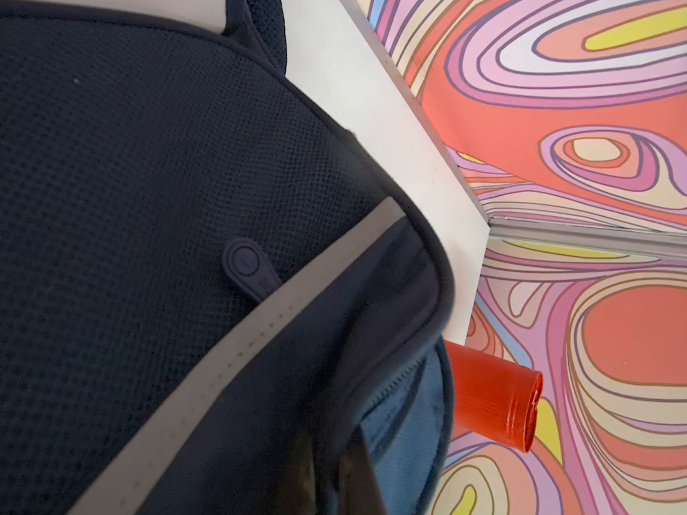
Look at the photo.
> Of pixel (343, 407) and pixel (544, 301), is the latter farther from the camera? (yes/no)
yes
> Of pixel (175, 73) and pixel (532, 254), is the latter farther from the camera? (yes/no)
yes
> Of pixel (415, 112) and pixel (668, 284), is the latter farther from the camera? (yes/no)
yes
